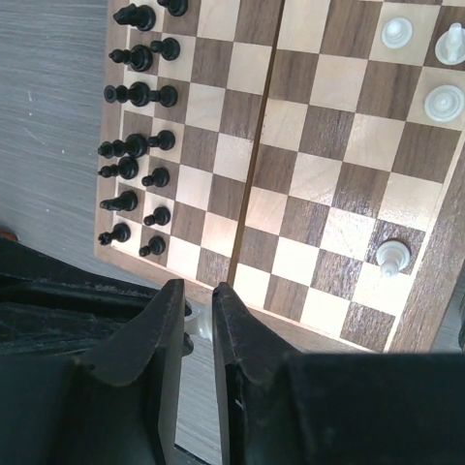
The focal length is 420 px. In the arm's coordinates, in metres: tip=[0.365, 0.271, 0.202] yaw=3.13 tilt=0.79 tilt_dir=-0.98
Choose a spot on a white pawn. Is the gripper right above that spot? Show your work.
White pawn: pixel (392, 256)
Going straight down, the gripper lands at: (315, 212)
Error right in the picture ≈ 0.051 m
Error up in the picture ≈ -0.021 m
Picture right, in the arm's axes = (cos(yaw), sin(yaw)) = (cos(3.13), sin(3.13)) = (-1.000, 0.012)
Picture up, in the arm's axes = (-sin(yaw), cos(yaw)) = (-0.012, -1.000)
Move = error right * picture right + error up * picture up = 0.051 * (-1.000, 0.012) + (-0.021) * (-0.012, -1.000) = (-0.051, 0.022) m
Target = tip + move = (0.365, 0.271) + (-0.051, 0.022) = (0.314, 0.293) m
Distance to move = sqrt((-0.051)^2 + 0.022^2) = 0.056 m
Lined up (within 0.02 m)? 0.056 >= 0.02, so no
